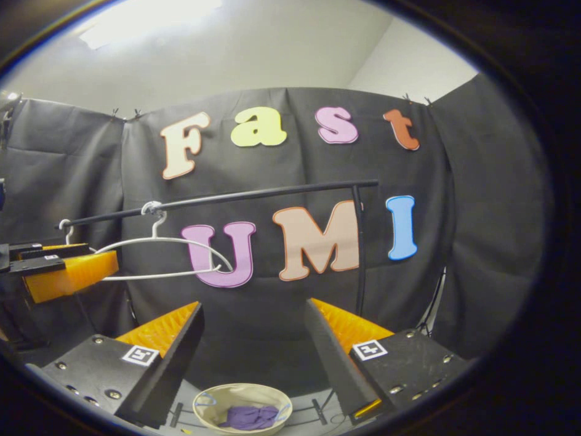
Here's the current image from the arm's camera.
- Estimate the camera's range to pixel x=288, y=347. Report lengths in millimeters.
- Roughly 687 millimeters.
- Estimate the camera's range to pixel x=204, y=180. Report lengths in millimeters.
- Roughly 738 millimeters.
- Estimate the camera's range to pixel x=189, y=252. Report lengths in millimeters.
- Roughly 698 millimeters.
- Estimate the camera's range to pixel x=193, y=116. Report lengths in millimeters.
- Roughly 766 millimeters.
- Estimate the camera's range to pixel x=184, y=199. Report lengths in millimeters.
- Roughly 725 millimeters.
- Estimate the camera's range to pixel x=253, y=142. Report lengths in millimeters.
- Roughly 772 millimeters.
